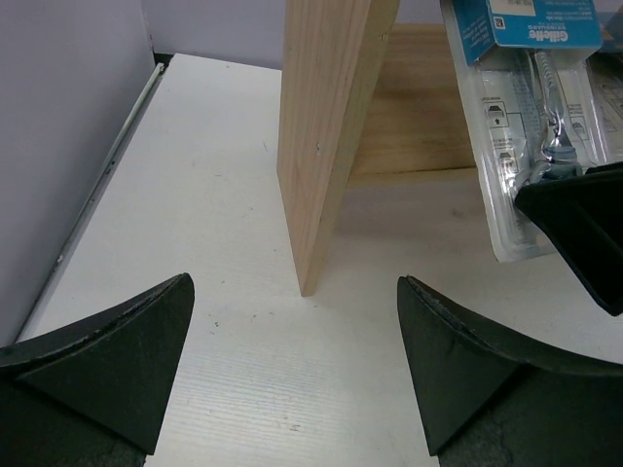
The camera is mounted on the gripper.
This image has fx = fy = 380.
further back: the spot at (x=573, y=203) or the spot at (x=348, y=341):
the spot at (x=348, y=341)
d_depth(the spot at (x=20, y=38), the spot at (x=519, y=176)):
16 cm
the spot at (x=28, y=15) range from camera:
38 cm
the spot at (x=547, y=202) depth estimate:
19 cm
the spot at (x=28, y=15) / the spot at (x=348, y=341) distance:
48 cm
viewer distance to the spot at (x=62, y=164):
47 cm
